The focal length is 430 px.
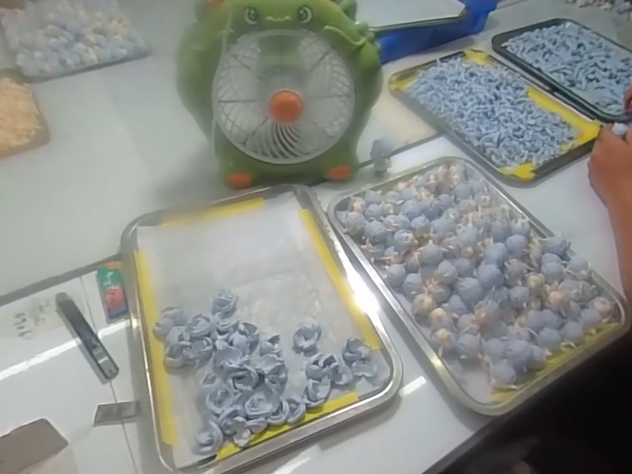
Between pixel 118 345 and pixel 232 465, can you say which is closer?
pixel 232 465

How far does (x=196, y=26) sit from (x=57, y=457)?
47.5 cm

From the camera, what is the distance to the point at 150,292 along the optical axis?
21.07 inches

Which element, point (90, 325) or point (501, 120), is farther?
point (501, 120)

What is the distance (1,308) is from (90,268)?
0.101m

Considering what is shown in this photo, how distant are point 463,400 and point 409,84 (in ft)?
2.001

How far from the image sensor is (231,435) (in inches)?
16.50

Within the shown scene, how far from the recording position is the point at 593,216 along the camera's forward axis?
0.598m

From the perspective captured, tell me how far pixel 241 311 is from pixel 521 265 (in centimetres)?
34.2

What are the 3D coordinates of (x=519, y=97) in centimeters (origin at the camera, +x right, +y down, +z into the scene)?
(38.5, -26.4, 77.6)

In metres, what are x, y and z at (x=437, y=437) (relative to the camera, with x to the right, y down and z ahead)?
(0.124, 0.205, 0.426)

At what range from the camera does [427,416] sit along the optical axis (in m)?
0.441

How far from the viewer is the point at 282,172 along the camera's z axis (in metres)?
0.635

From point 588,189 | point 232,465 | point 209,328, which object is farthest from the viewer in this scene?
point 588,189

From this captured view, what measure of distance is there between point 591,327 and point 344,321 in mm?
294

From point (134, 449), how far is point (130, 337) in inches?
4.77

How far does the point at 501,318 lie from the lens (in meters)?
0.479

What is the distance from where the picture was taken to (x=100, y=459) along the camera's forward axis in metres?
0.424

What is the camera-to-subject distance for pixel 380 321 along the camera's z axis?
1.662 feet

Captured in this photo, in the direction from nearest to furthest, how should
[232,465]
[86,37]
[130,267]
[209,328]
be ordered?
1. [232,465]
2. [209,328]
3. [130,267]
4. [86,37]

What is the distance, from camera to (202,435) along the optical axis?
1.387 feet

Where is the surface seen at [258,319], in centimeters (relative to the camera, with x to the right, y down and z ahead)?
(-6.7, 9.7, 51.1)

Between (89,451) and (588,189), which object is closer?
(89,451)
